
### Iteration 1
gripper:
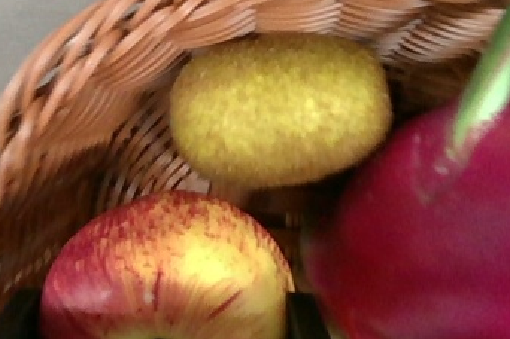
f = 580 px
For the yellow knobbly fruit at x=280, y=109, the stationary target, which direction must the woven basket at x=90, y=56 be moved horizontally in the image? Right.
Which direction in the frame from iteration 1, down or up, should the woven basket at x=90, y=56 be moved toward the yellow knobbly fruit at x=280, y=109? Down.

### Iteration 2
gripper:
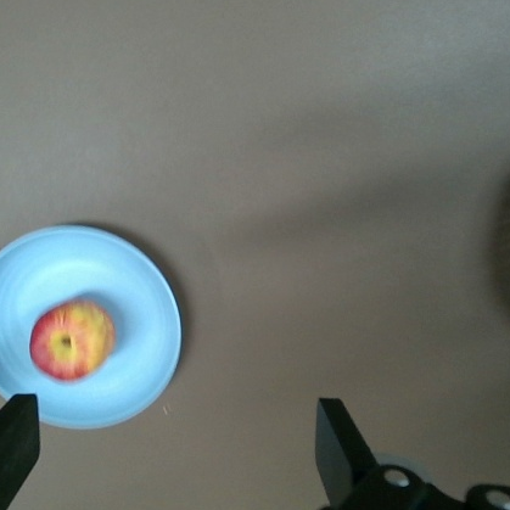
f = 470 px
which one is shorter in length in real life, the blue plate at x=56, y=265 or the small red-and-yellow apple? The small red-and-yellow apple.

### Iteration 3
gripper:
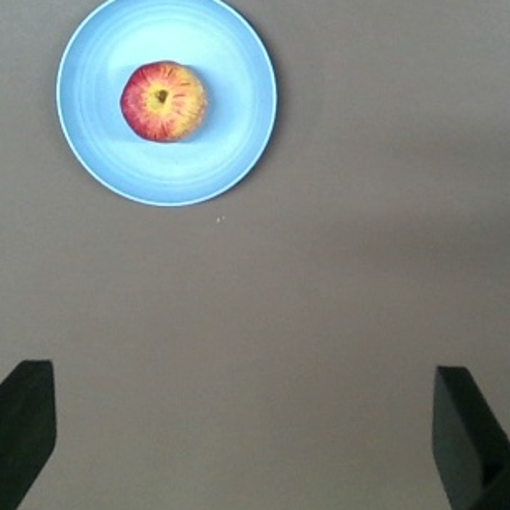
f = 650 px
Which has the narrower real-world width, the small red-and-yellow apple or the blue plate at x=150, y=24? The small red-and-yellow apple.
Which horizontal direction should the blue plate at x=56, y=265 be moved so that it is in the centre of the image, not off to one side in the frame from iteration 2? Right.
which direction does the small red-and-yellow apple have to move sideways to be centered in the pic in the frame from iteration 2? Right.
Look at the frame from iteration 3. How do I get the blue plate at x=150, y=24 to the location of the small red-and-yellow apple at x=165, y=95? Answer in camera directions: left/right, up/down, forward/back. Right by 0.9 inches, down by 2.7 inches, back by 1.7 inches.
